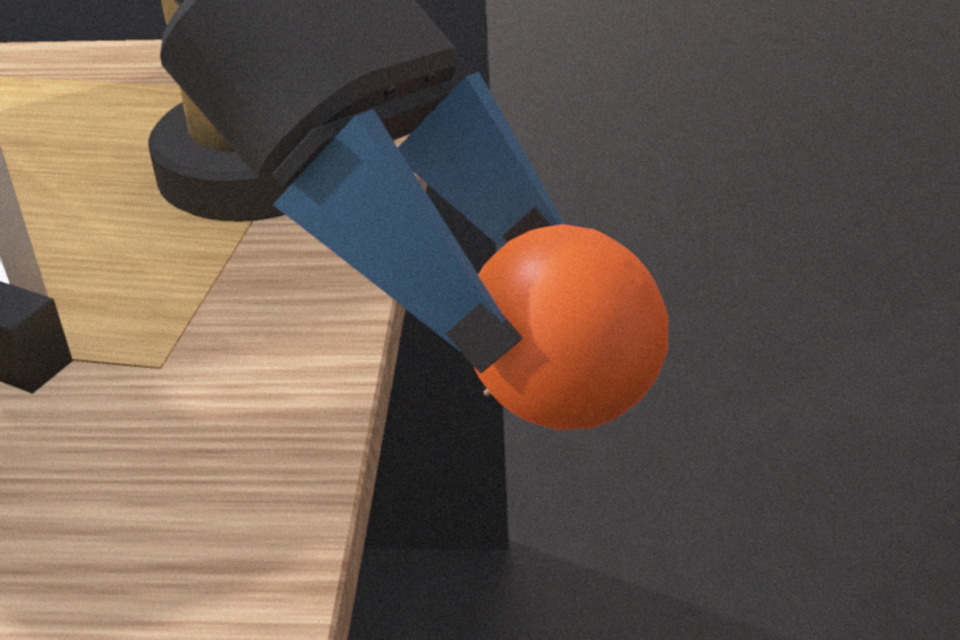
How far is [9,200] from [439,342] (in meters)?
0.91

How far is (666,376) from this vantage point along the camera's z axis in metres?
2.03

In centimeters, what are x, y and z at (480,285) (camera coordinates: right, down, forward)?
(0.0, -1.2, 41.7)

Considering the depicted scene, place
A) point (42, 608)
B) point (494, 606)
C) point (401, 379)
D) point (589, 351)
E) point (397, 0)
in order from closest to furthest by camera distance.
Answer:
point (589, 351) < point (397, 0) < point (42, 608) < point (401, 379) < point (494, 606)

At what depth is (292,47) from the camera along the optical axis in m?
0.41

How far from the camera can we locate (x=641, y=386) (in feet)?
1.43

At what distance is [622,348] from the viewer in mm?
423

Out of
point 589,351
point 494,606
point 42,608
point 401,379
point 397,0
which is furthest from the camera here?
point 494,606

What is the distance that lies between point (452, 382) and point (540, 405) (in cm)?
112.9

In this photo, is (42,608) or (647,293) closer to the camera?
(647,293)

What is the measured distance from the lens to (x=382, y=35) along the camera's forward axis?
44.1 cm

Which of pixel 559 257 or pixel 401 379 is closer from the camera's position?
pixel 559 257

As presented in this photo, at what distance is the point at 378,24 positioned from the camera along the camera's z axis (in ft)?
1.46

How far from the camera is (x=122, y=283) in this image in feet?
2.27

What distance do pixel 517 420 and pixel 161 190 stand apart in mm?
1255

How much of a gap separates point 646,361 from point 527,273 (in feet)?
0.17

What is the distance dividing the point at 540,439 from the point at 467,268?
1.52m

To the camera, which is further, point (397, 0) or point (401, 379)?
point (401, 379)

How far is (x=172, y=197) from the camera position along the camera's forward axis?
0.74m

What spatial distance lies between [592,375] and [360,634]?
1292 millimetres

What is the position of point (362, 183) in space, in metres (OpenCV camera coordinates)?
(-0.039, -0.046, 0.412)

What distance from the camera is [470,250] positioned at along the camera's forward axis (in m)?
1.44

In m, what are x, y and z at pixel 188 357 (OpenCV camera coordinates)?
(-0.151, 0.019, 0.638)
